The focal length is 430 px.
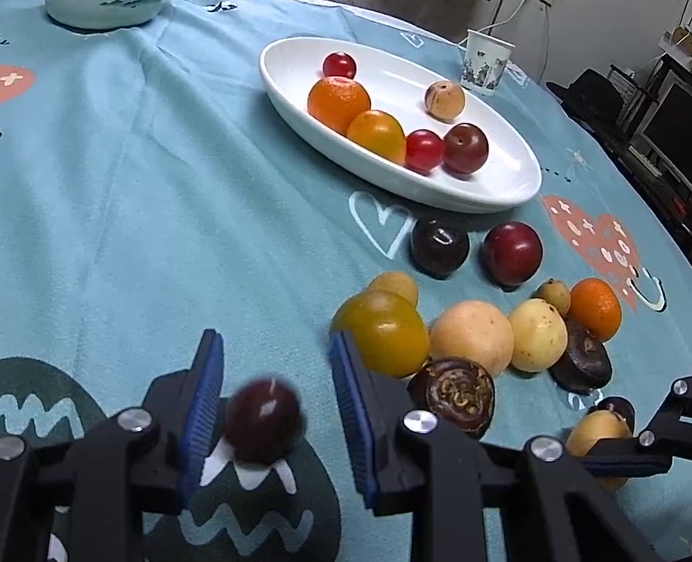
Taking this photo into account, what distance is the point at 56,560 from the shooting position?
0.281ft

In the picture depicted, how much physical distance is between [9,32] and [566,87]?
165.0 cm

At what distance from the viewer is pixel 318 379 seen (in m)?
0.17

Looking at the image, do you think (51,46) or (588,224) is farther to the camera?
(588,224)

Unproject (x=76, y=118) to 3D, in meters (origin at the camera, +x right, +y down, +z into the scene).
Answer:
(-0.166, -0.099, 0.213)

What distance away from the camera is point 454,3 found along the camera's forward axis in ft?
3.44

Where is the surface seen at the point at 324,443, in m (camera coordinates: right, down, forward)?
(-0.006, 0.063, 0.156)

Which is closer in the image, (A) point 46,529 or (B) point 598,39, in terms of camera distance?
(A) point 46,529

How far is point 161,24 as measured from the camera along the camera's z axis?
1.156 feet

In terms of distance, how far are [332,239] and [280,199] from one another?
1.48 inches

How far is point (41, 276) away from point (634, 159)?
1.39 meters

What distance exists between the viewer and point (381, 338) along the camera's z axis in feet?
0.54

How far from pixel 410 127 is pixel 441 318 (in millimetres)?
223

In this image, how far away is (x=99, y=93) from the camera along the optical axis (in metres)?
0.24

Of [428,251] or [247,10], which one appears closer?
[428,251]

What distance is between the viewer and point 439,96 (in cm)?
37.8

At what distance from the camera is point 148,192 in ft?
0.66

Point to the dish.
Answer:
[485, 195]
